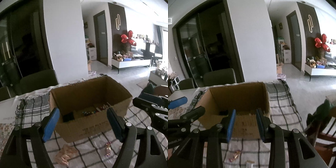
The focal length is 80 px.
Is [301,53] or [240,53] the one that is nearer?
[240,53]

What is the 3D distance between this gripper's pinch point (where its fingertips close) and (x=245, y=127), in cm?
8.9

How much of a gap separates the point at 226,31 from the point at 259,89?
1388mm

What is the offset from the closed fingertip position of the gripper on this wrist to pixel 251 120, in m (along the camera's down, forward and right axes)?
(0.036, 0.040, 0.008)

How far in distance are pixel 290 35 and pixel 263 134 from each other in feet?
11.515

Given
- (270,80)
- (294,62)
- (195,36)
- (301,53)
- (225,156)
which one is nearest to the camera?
(225,156)

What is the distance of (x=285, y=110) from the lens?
32.9 centimetres

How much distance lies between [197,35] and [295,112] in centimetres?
192.6

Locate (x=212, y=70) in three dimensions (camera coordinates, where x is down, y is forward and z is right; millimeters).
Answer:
(-301, 1577, -851)

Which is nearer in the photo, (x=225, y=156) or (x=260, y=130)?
(x=260, y=130)

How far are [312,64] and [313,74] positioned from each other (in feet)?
0.873

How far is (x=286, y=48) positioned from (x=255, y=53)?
253.9cm

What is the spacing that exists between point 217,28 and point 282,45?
113.43 inches

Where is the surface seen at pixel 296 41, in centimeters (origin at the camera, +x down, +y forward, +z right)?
(-159.8, 231.5, 167.9)

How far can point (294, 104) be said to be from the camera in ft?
1.128

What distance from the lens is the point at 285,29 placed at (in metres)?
2.673

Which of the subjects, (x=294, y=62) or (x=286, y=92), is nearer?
(x=286, y=92)

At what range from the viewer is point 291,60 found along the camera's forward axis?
9.966 ft

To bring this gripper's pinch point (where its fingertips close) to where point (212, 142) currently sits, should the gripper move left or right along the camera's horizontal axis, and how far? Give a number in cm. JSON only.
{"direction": "left", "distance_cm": 2.4}

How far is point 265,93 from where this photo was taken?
27.0 cm

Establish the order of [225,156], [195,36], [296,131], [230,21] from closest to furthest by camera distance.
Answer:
1. [296,131]
2. [225,156]
3. [230,21]
4. [195,36]

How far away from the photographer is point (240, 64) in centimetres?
133.3

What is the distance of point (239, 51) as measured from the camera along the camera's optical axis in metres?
1.215

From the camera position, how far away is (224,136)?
0.060 meters

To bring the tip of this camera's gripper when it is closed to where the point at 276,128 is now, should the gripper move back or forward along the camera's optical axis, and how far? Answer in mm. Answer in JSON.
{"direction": "back", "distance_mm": 57}

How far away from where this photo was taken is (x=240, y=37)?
1.097 metres

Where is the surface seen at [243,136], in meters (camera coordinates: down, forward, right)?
(0.180, 0.230, -0.025)
